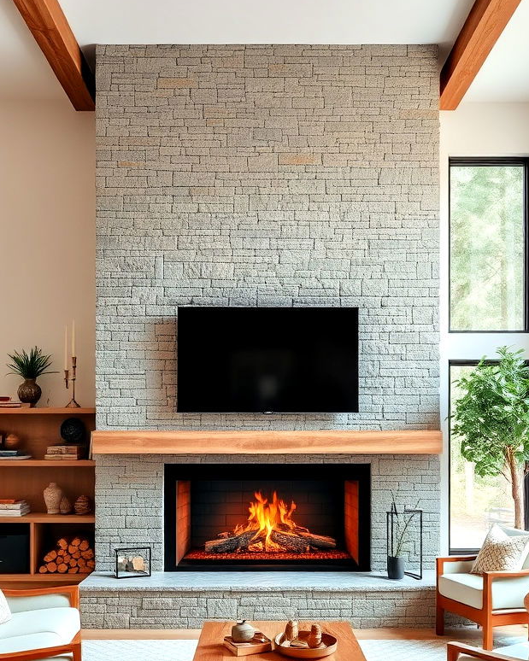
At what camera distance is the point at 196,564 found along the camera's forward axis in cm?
557

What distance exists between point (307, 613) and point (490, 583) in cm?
125

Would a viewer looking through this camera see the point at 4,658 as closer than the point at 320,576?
Yes

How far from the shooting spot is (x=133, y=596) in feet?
16.8

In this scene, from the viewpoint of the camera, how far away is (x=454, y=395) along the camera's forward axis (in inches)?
244

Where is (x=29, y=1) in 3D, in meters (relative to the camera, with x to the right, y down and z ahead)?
(-1.37, -1.91, 4.58)

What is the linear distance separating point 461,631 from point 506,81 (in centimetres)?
397

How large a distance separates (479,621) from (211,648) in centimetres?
171

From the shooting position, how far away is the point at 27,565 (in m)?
5.72

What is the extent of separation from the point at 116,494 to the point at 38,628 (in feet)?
5.95

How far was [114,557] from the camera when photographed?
548cm

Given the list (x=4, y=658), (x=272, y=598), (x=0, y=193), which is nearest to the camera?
(x=4, y=658)

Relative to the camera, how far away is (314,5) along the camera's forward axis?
16.4 feet

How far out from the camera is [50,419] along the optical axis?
6.17 meters

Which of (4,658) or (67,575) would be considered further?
(67,575)

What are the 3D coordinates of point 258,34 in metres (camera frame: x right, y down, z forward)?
(-0.04, -2.04, 5.44)

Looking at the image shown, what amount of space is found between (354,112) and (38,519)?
377 cm

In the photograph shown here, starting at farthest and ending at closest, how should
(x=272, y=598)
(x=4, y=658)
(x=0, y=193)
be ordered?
(x=0, y=193)
(x=272, y=598)
(x=4, y=658)

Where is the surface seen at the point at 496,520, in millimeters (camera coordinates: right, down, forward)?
(1809, 1486, 6066)

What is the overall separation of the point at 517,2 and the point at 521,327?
2.59m

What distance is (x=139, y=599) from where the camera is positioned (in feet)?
16.8

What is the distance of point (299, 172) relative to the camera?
18.4ft
